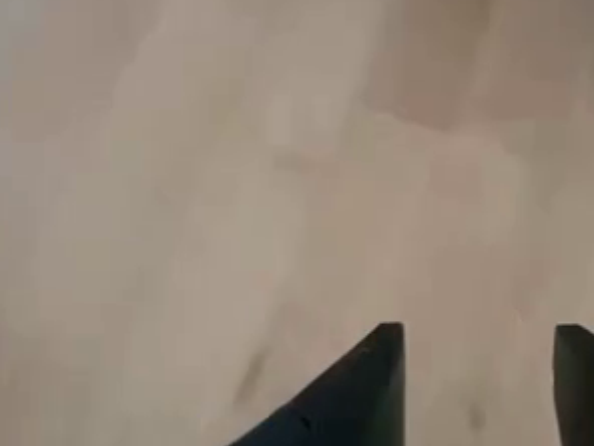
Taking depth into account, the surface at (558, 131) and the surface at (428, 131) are 6.0 centimeters apart.
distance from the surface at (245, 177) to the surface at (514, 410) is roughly 14.4 centimeters
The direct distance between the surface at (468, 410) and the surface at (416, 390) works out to 2.2 centimeters.
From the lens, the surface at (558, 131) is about 28.0 centimeters away.
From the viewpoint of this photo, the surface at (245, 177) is 27.7 centimeters away.
